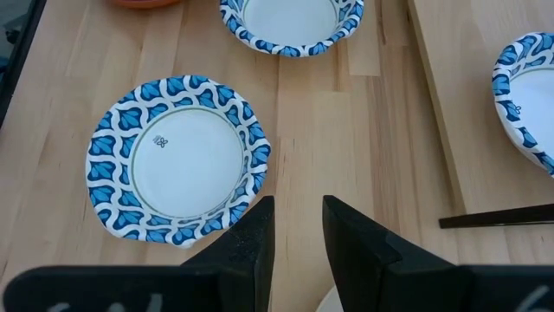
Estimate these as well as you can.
Input: What's the z-distance of the spot at <280, 116> from the camera? No need to be exact.
Output: The spot at <280, 116> sits about 14 inches away.
Input: what is distance of the spot at <385, 120> to the camera
No need to be exact.
Output: It's roughly 14 inches from the lens.
Input: Find the depth of the spot at <18, 62>. No need to be exact.
Output: Close to 14 inches.
Input: How far do you reckon the spot at <18, 62> is from the spot at <280, 116>? No need to be exact.
Output: Somewhere around 14 inches.
Input: Camera distance of the spot at <369, 80>? No need to be exact.
Output: It's about 14 inches away.
Input: Which is closer to the camera if you compare the spot at <345, 229> and the spot at <93, 27>?
Output: The spot at <345, 229>, I think.
Input: The spot at <345, 229> to the spot at <385, 120>, how far? No need to be exact.
Output: It comes to 12 inches.
Input: The spot at <101, 23> — depth? No need to be exact.
Output: It's 15 inches away.
